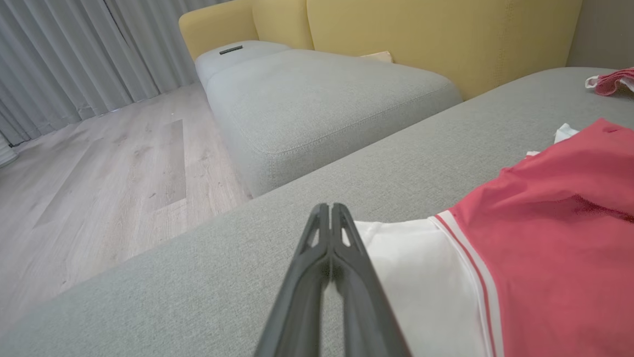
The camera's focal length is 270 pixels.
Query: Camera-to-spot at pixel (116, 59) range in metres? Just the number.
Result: 2.896
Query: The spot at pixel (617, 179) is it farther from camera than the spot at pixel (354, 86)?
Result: No.
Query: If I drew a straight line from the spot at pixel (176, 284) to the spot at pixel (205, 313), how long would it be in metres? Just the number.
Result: 0.059
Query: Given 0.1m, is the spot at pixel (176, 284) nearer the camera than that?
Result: No.
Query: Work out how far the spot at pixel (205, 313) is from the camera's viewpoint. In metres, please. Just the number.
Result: 0.222
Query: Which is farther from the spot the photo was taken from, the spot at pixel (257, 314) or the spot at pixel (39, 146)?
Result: spot at pixel (39, 146)
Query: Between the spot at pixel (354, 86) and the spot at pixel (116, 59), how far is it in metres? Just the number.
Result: 3.304
